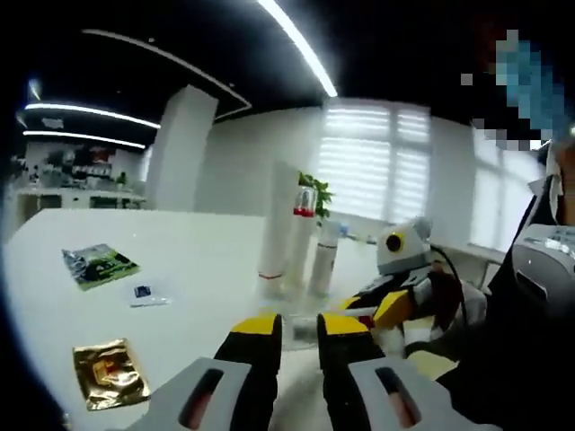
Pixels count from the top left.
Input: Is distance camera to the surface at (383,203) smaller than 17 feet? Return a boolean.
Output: true
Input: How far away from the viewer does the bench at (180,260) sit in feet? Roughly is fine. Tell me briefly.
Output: Roughly 1 foot from the viewpoint.
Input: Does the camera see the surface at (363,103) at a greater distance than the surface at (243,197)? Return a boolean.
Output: false
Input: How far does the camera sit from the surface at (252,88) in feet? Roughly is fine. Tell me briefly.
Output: Its depth is about 8 feet.
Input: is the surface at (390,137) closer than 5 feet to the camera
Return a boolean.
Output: false
